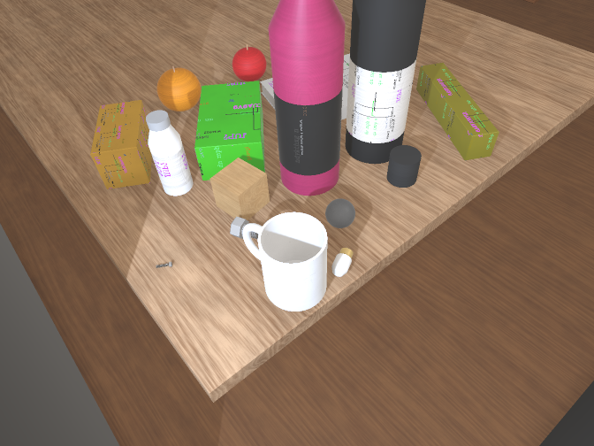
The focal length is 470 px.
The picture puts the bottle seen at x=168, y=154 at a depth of 63.3 cm.
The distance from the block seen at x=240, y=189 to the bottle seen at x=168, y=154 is 11.5 cm.
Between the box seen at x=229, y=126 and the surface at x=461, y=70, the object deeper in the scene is the surface at x=461, y=70.
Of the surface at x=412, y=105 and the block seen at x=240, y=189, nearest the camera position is the block seen at x=240, y=189.
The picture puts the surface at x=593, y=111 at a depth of 195.4 cm.
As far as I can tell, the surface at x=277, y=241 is 56.1 cm from the camera.
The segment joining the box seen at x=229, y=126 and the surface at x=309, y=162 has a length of 14.6 cm.
